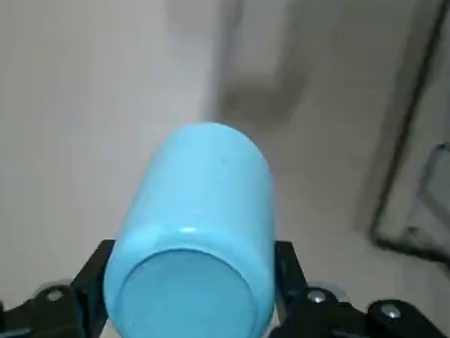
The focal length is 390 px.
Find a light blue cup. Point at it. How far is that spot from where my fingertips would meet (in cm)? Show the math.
Where the fingertips would meet: pixel (198, 256), depth ≈ 15.6 cm
Light blue cup: pixel (189, 284), depth ≈ 11.8 cm
Ahead = object depth - fingertip depth = 11.8 - 15.6 = -3.8 cm
Right of the fingertips ≈ -0.1 cm
Down from the fingertips ≈ -0.3 cm
Distance = √(ahead² + right² + down²) = √((-3.8)² + (-0.1)² + (-0.3)²) = 3.8 cm
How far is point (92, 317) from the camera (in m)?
0.12
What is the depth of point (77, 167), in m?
0.34
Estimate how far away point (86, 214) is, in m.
0.35
